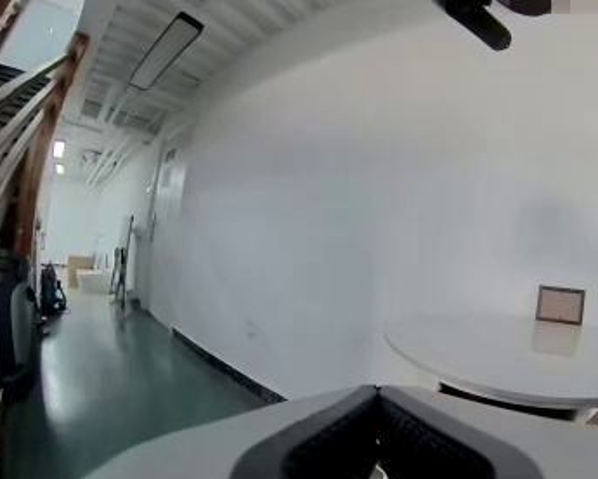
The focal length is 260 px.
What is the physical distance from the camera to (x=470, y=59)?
0.85 m

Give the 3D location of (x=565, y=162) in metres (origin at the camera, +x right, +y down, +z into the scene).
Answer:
(0.860, -0.290, 0.566)

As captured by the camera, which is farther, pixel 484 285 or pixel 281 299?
pixel 281 299

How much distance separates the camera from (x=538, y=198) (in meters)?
0.63

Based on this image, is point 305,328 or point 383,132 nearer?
point 383,132

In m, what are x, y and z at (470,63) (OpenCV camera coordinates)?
(0.672, -0.785, 0.846)

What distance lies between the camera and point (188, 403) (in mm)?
1385

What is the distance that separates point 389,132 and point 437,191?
374 mm

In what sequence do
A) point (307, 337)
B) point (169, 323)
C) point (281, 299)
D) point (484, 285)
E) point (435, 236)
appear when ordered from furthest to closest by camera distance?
point (169, 323), point (281, 299), point (307, 337), point (435, 236), point (484, 285)

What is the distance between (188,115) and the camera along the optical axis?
288.6 centimetres

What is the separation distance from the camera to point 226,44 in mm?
2157

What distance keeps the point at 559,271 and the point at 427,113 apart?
0.81 metres

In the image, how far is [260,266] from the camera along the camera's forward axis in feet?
5.09

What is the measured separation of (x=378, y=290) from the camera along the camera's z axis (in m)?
1.01

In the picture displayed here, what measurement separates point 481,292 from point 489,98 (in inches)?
30.29

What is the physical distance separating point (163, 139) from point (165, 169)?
0.59m

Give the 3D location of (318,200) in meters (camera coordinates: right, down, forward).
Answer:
(0.091, -0.195, 1.309)

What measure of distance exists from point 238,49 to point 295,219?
6.248 feet

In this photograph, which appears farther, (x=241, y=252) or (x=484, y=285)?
(x=241, y=252)

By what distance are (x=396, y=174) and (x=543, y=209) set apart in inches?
23.26

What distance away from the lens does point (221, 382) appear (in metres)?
1.65

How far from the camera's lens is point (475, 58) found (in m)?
0.83

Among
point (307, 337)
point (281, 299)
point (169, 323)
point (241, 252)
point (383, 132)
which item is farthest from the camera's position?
point (169, 323)
